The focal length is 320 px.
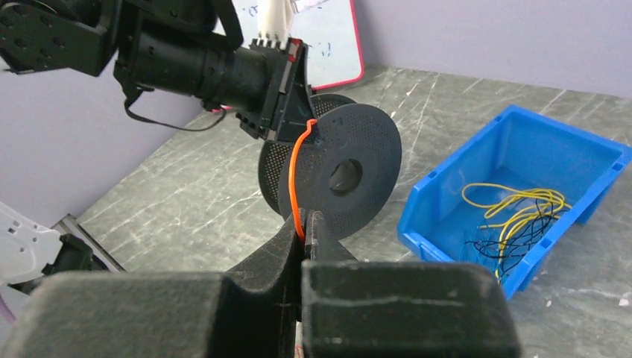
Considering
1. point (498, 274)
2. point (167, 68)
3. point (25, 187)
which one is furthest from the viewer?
point (25, 187)

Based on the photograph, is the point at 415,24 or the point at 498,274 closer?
the point at 498,274

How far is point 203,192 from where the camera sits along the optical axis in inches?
26.17

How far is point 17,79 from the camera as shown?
59.3 centimetres

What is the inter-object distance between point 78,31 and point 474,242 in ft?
1.569

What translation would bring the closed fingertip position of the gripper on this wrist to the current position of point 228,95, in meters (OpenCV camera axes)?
(-0.077, -0.091, 0.137)

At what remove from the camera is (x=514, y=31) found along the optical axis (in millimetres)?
593

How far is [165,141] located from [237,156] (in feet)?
0.855

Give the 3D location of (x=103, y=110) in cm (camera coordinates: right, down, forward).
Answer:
(-48.9, -15.1, 71.6)

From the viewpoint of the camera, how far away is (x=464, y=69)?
27.60 inches

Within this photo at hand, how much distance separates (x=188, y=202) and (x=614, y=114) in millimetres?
792

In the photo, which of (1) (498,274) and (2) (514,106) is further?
(2) (514,106)

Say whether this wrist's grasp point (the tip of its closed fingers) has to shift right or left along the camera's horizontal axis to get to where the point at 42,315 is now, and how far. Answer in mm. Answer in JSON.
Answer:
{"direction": "left", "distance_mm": 22}

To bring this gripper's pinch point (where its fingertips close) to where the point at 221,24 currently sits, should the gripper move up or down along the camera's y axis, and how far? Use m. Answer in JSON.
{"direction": "up", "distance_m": 0.139}

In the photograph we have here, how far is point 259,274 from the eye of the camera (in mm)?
78

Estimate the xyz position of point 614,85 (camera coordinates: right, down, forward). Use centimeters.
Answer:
(51.0, -16.0, 55.7)

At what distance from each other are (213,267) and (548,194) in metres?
0.527

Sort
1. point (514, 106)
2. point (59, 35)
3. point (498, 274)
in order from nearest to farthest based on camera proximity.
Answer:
point (59, 35)
point (498, 274)
point (514, 106)

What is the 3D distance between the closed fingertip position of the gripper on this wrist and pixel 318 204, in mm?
272

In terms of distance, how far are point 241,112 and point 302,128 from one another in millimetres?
65

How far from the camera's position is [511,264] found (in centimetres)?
41.7

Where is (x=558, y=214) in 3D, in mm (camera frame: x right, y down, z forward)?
(325, 51, 440)

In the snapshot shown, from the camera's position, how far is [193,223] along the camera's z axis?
617 mm

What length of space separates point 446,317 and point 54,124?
0.848m

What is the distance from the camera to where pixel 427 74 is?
744 mm

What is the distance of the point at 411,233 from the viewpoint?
16.89 inches
